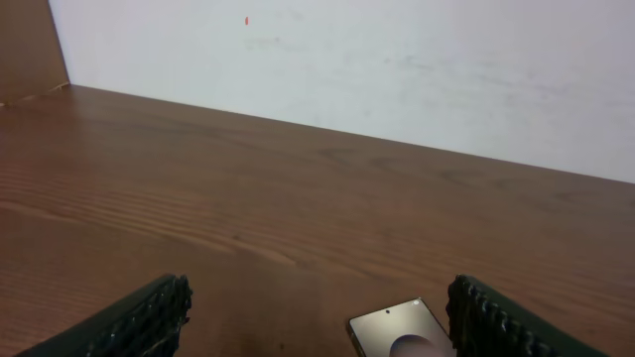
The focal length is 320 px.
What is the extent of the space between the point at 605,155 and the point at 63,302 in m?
0.823

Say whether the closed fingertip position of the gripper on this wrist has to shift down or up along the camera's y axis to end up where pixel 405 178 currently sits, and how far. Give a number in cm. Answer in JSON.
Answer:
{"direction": "up", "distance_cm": 3.5}

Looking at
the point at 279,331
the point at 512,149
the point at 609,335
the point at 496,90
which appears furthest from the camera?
the point at 512,149

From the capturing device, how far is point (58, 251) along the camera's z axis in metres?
0.290

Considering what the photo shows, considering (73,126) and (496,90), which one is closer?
(73,126)

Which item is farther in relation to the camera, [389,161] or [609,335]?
[389,161]

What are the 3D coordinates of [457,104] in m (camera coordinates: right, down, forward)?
(0.243, -0.131, 0.568)

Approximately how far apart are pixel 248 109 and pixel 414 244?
0.398m

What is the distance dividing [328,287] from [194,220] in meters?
0.162

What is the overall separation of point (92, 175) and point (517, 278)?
0.507 meters

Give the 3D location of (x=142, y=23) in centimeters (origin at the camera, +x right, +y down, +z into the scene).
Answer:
(-30.5, -26.7, 54.7)

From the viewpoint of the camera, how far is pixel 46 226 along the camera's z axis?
311mm

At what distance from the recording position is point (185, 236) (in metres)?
0.328

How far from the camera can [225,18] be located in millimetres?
530

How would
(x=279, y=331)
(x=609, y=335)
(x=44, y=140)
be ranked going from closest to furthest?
(x=279, y=331) < (x=609, y=335) < (x=44, y=140)

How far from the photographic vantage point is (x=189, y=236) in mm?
328

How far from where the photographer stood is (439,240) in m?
0.382

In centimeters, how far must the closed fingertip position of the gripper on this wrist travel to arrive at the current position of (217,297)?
20.9

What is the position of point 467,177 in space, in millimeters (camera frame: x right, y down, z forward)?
(244, -3, 531)

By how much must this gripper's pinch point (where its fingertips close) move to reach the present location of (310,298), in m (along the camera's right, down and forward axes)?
(-0.008, 0.073, 0.191)

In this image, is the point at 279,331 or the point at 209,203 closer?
the point at 279,331

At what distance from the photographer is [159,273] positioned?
286mm

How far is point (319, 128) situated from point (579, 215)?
439 mm

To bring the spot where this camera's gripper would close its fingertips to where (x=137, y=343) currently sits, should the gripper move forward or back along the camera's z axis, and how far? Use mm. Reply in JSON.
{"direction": "back", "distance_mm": 20}

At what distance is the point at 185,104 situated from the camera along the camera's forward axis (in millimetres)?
614

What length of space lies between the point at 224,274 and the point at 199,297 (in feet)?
0.102

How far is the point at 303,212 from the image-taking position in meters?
0.389
